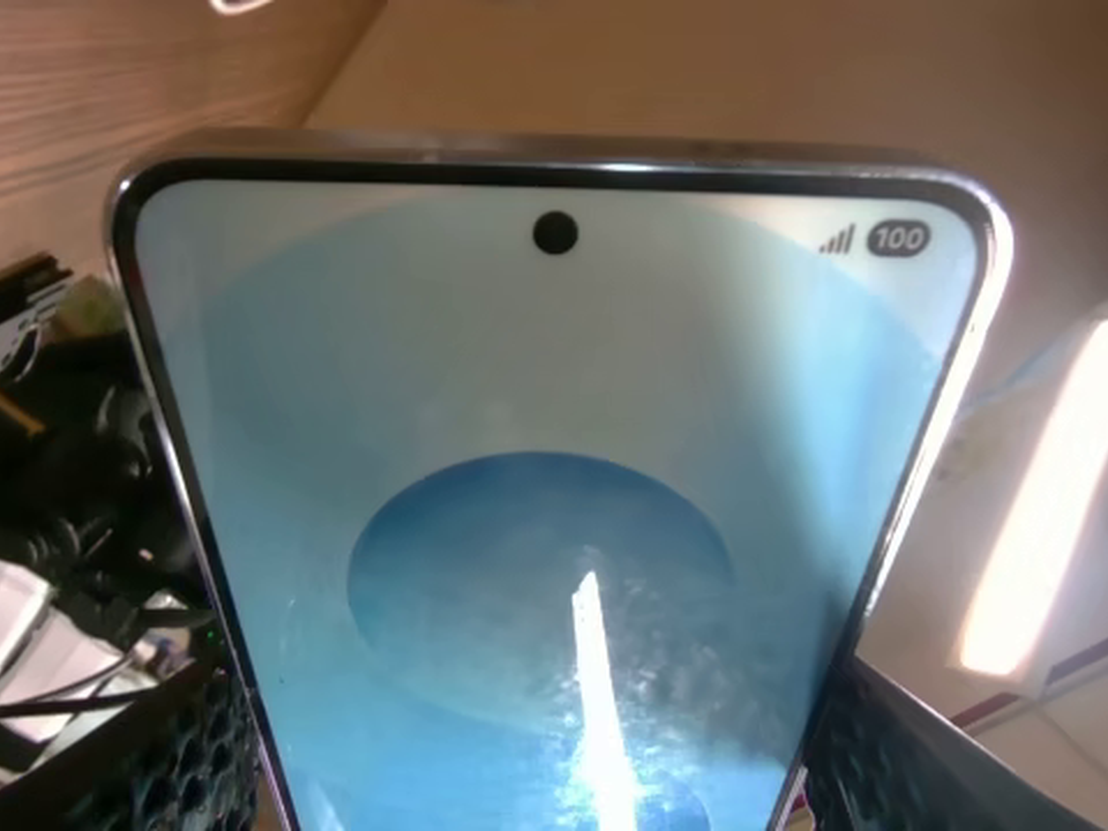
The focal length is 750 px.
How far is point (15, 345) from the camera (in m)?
0.503
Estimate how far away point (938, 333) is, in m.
0.063
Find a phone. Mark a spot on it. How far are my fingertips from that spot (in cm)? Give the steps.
Where the fingertips would meet: at (529, 682), depth: about 9.5 cm
Phone: at (559, 370), depth: about 6.5 cm
Ahead = object depth - fingertip depth = 6.5 - 9.5 = -3.0 cm
Right of the fingertips: about 0.3 cm
Down from the fingertips: about -3.8 cm
Straight-line distance = sqrt(ahead^2 + right^2 + down^2) = sqrt((-3.0)^2 + 0.3^2 + (-3.8)^2) = 4.9 cm
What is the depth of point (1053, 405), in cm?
188.9
